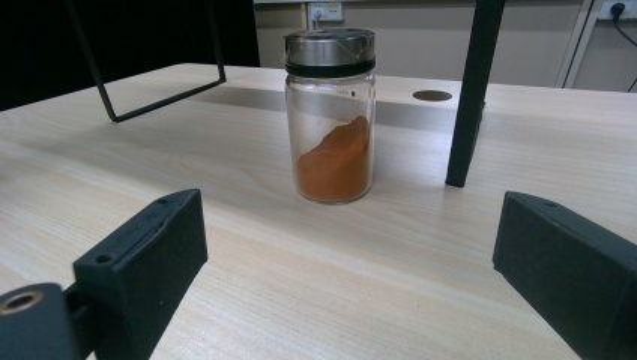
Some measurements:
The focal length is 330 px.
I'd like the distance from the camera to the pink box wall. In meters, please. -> I can't spot any pink box wall.
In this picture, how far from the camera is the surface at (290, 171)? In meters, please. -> Roughly 0.303 m from the viewpoint.
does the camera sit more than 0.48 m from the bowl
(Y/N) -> I can't spot any bowl.
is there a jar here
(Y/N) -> Y
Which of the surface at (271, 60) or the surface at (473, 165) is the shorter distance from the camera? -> Should be the surface at (473, 165).
